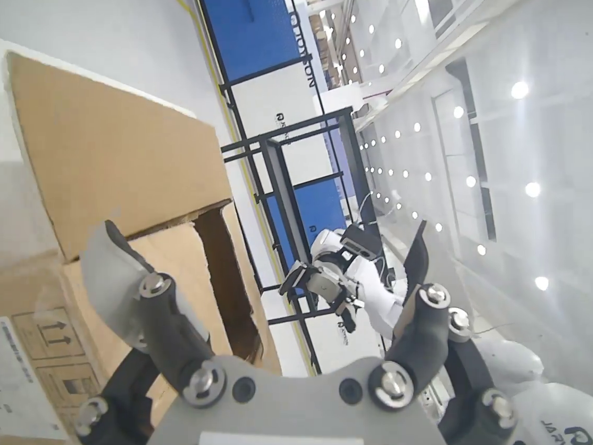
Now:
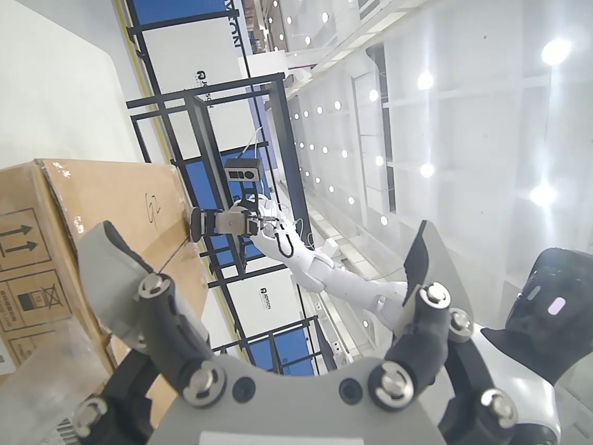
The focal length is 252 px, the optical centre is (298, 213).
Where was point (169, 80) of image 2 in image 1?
[254, 125]
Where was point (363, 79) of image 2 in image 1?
[445, 97]
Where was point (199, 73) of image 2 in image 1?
[278, 115]
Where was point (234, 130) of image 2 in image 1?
[310, 163]
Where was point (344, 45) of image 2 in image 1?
[420, 66]
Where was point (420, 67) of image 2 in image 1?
[512, 76]
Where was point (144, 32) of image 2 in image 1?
[232, 87]
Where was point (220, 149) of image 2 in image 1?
[293, 183]
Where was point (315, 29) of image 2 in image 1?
[388, 56]
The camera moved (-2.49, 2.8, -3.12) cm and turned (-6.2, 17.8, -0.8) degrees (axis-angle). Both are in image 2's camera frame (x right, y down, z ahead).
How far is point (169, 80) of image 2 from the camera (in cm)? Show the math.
Match in image 1: (254, 125)
Lens distortion: small
Without the rotation = (254, 125) rotated by (6.2, -17.8, 0.8) degrees = (163, 79)
Shift in x = 163 − 169 = -6 px, too small to triangulate
Depth ≈ 272.8 cm
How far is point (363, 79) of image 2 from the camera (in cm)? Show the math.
Match in image 1: (445, 97)
Lens distortion: small
Without the rotation = (445, 97) rotated by (6.2, -17.8, 0.8) degrees = (360, 80)
Shift in x = 360 − 363 = -3 px, too small to triangulate
Depth ≈ 515.2 cm
